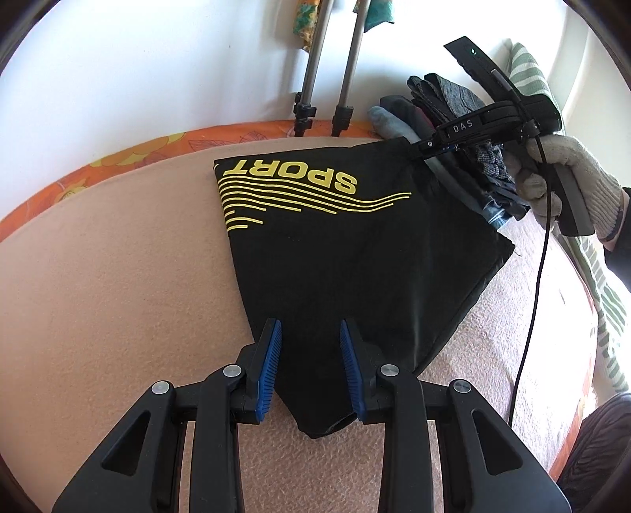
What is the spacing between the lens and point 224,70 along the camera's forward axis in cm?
26.4

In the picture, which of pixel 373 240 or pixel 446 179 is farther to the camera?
pixel 446 179

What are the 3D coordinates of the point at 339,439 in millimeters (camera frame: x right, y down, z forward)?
(17, 107, 118)

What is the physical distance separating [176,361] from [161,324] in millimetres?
28

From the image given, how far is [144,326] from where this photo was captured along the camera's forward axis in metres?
0.133

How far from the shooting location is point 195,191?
212 millimetres

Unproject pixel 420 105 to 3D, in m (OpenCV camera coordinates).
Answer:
(0.187, -0.271, 0.328)

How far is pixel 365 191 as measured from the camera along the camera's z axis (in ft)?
0.736

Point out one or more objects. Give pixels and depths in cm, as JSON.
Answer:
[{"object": "bed", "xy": [118, 284], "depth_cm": 14.3}]

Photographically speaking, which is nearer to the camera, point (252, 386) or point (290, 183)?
point (252, 386)

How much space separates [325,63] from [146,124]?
12.51 inches

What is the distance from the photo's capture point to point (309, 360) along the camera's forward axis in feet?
0.437

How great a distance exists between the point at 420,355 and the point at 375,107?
42.3 cm

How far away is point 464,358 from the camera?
15.7 cm

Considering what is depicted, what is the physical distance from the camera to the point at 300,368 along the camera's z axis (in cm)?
13.0

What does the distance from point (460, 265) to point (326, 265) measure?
118 mm

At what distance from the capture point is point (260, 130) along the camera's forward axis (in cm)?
34.1

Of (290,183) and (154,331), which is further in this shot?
(290,183)
